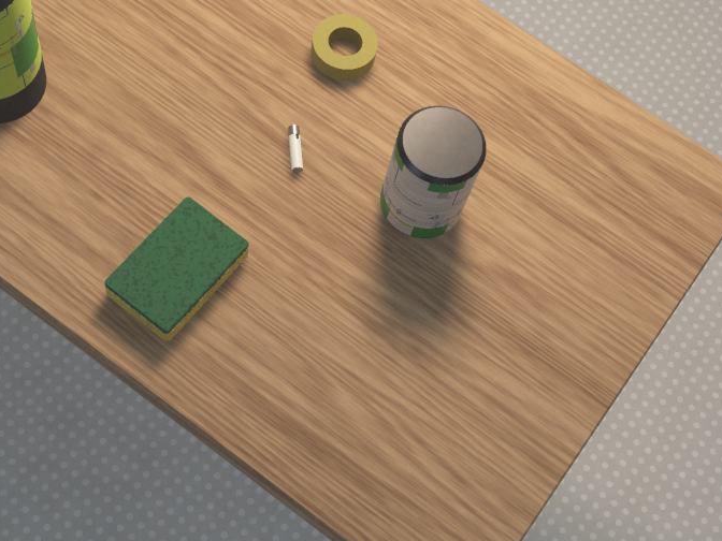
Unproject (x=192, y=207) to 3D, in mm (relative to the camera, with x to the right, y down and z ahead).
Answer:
(-144, -54, 1037)

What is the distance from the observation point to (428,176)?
0.982 meters

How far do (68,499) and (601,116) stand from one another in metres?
0.846

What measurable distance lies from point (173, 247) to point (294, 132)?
0.162 meters

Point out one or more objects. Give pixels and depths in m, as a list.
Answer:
- can (432, 171): 0.983 m
- battery (294, 148): 1.090 m
- sponge (176, 268): 1.013 m

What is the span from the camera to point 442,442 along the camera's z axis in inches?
39.67

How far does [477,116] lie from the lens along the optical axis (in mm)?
1138

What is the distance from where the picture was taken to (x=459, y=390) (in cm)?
102.8

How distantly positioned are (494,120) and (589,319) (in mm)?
209

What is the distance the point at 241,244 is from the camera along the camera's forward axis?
1.029m

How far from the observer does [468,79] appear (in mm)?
1153

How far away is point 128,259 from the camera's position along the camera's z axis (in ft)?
3.318

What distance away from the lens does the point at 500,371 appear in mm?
1039

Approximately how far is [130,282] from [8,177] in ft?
0.519

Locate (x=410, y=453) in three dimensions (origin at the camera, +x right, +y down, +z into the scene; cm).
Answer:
(4.1, 15.0, 100.1)

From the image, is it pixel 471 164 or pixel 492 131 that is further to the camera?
pixel 492 131
